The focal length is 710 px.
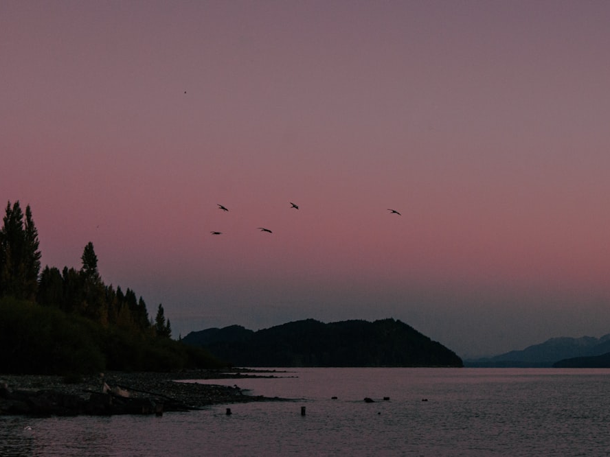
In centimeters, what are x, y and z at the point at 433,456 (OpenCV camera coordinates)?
(865, 1543, 4801)

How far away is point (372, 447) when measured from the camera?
5136 cm

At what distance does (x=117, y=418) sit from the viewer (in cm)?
6103

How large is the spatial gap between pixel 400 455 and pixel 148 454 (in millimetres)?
16817

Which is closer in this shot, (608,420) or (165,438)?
(165,438)

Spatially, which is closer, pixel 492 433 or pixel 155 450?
pixel 155 450

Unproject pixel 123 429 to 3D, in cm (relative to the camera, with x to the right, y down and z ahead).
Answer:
(-1377, 1529, 5393)

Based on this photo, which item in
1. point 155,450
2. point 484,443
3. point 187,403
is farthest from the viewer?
point 187,403

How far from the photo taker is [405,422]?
2785 inches

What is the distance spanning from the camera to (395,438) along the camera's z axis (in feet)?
186

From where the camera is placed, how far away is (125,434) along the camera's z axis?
51.5 meters

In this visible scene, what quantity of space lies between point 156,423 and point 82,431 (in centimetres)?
825

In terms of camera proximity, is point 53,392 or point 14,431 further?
point 53,392

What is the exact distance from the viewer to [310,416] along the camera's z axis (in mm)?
73559

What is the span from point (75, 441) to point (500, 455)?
1133 inches

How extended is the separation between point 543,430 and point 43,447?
147 ft

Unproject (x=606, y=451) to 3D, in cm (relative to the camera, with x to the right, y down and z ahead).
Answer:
(2254, 1665, 5305)

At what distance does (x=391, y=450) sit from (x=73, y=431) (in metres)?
22.9

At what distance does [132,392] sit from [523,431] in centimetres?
4013

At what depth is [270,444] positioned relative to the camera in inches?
2006

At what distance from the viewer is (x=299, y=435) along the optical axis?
186ft

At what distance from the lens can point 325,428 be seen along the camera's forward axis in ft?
205

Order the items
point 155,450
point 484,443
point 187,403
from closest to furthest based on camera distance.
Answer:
point 155,450 < point 484,443 < point 187,403
